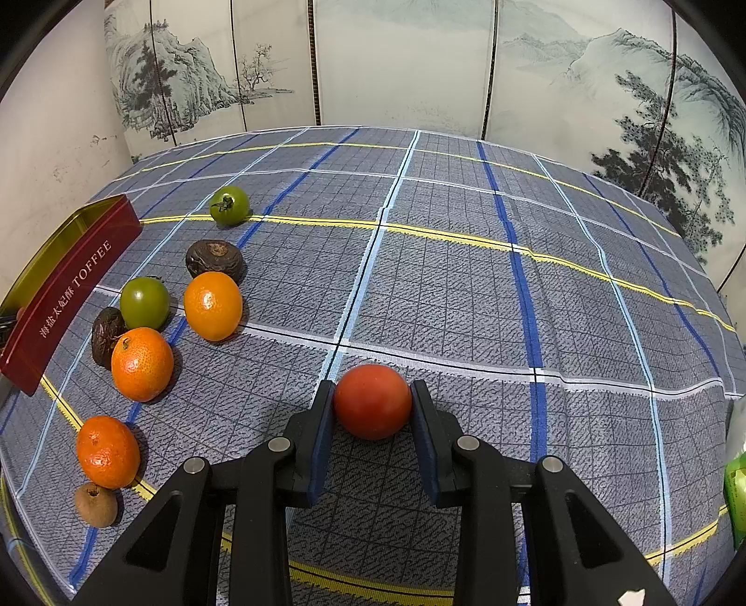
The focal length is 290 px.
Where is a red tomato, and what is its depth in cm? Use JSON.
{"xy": [371, 396], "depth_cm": 10.2}
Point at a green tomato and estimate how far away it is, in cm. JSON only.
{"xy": [229, 203], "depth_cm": 20.4}
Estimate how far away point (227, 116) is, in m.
0.921
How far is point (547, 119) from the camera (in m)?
0.513
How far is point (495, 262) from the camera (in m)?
0.189
